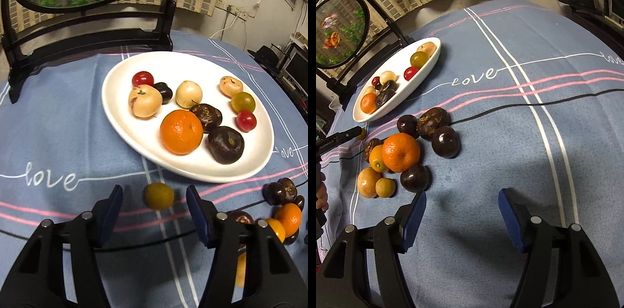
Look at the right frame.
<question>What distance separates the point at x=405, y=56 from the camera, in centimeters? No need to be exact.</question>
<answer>approx. 29 cm</answer>
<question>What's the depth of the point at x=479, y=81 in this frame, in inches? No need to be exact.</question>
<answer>approx. 7 in</answer>
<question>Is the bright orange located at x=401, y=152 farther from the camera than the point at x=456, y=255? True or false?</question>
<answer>true</answer>
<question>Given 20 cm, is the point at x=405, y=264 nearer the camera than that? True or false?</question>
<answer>true</answer>
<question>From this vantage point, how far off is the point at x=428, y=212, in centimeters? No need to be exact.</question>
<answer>approx. 14 cm</answer>
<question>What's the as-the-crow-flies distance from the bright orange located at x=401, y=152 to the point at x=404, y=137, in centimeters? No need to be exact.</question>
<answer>approx. 2 cm</answer>
